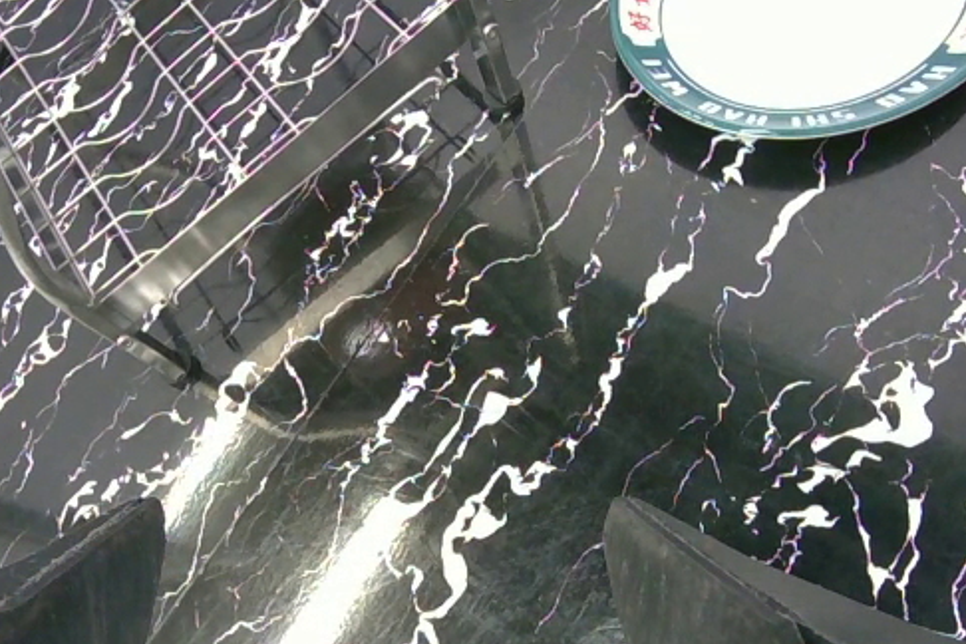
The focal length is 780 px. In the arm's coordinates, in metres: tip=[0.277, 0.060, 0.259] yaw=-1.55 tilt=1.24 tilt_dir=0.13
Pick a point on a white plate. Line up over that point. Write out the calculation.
White plate: at (802, 10)
Going straight down, the gripper lands at: (548, 627)
Gap right in the image: about 0.164 m
Gap up in the image: about 0.316 m
Image right, in the arm's axes = (cos(yaw), sin(yaw)) = (cos(-1.55), sin(-1.55)) = (0.021, -1.000)
Image up, in the arm's axes = (-sin(yaw), cos(yaw)) = (1.000, 0.021)
Move = gap right * image right + gap up * image up = 0.164 * (0.021, -1.000) + 0.316 * (1.000, 0.021) = (0.319, -0.157) m
Goal = tip + move = (0.277, 0.060) + (0.319, -0.157) = (0.596, -0.097) m
Length of the move = sqrt(0.319^2 + (-0.157)^2) = 0.356 m
Already lined up (within 0.02 m)? 0.356 >= 0.02, so no
